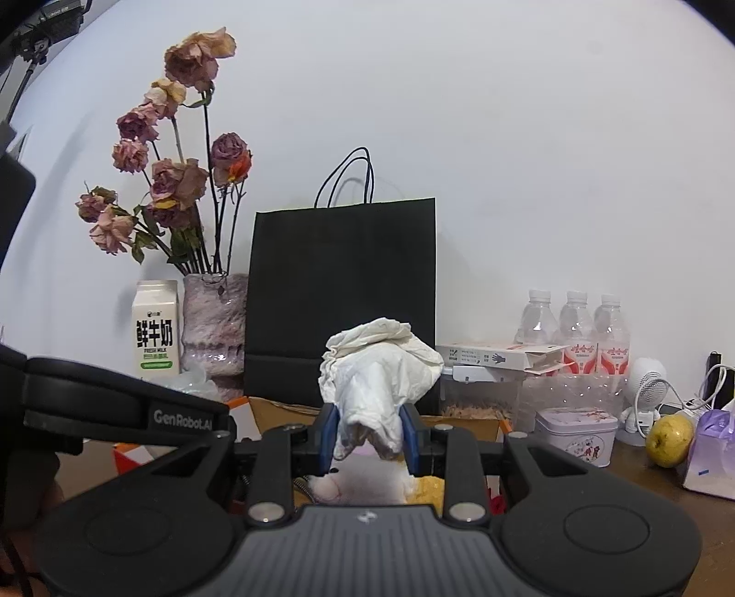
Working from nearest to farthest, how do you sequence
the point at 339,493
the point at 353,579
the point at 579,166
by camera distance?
the point at 353,579, the point at 339,493, the point at 579,166

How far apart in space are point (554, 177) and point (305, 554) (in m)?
0.587

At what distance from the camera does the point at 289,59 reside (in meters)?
0.530

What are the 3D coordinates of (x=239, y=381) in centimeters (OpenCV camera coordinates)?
(-19.0, 7.4, 47.5)

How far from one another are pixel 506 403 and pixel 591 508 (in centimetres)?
37.1

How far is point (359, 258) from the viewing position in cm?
41.0

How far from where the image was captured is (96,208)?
0.430 metres

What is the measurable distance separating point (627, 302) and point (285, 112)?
69.2cm

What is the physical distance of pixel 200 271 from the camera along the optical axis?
1.513 ft

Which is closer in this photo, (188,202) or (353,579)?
(353,579)

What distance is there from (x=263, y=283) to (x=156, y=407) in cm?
37.1

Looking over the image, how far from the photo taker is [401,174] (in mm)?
505

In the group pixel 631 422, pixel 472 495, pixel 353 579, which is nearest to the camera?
pixel 353 579

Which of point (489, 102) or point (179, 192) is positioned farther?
point (489, 102)

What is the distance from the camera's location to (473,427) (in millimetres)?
361

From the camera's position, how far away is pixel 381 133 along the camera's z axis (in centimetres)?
50.6

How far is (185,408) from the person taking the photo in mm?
99

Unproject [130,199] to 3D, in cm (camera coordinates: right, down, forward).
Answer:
(-56.6, -31.4, 62.3)

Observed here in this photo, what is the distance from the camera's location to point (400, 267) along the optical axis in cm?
39.5

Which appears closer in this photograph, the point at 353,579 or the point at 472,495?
the point at 353,579

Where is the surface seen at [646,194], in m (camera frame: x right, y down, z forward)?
(0.489, -0.243, 0.415)

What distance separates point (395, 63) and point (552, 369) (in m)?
0.585

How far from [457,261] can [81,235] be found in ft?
3.170
